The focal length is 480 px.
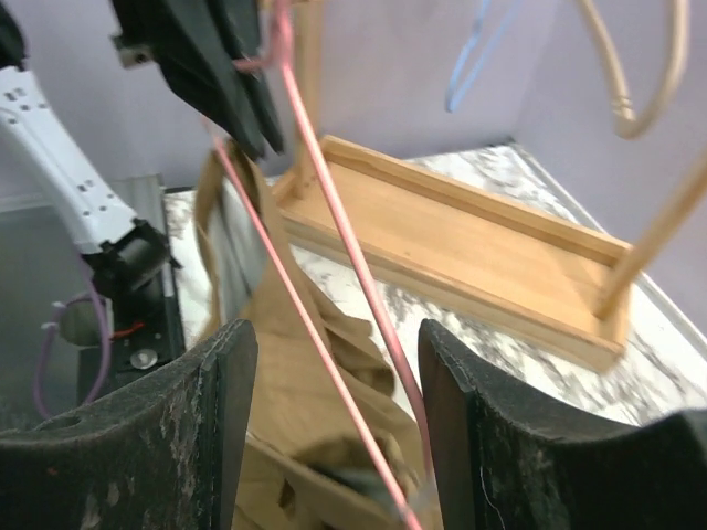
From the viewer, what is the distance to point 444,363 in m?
0.104

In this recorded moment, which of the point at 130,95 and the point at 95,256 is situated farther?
the point at 130,95

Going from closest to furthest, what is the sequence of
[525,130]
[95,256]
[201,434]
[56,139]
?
[201,434], [56,139], [95,256], [525,130]

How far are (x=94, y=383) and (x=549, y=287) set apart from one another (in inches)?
25.92

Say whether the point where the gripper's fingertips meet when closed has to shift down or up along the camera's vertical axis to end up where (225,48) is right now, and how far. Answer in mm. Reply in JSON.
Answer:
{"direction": "up", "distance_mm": 119}

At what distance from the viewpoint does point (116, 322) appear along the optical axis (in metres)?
0.628

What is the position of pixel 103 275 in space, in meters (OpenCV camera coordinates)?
(-0.291, 0.012, 0.553)

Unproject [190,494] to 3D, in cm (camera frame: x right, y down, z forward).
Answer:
(-3.0, 4.3, 8.8)

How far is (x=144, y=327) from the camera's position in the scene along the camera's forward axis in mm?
635

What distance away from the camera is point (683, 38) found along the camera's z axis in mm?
340

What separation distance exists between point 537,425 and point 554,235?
81.3cm

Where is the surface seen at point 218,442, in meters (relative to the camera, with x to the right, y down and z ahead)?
(-0.030, 0.039, 0.105)

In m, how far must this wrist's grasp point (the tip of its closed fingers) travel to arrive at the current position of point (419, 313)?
0.566

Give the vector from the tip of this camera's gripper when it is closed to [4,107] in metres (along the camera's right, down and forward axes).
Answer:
(-0.328, -0.171, 0.305)

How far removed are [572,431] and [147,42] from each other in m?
0.257

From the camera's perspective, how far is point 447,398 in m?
0.100

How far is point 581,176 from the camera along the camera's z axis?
2.960ft

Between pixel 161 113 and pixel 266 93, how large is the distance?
2.059 feet

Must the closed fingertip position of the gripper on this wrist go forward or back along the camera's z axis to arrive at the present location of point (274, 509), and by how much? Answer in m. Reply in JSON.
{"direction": "forward", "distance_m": 0.337}

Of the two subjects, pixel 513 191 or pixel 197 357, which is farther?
pixel 513 191

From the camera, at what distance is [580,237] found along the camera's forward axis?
2.607 feet

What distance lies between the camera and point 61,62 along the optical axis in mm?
665

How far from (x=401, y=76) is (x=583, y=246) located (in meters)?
0.438

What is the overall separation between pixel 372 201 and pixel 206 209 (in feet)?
1.785

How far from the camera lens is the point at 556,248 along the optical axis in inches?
32.05

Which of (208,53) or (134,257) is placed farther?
(134,257)

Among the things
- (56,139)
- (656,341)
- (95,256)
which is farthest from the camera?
(656,341)
